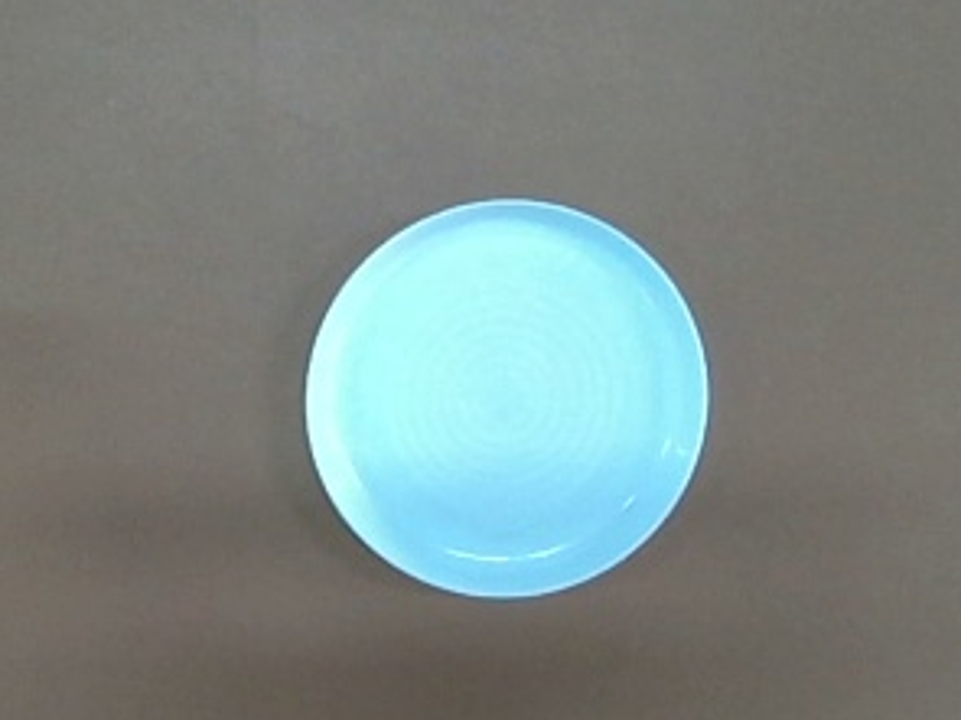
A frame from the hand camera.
1. For this image, determine the depth of the pale blue round plate.
23.3 in.
2. In this image, is the pale blue round plate narrower than 5.2 in? Return a boolean.
False
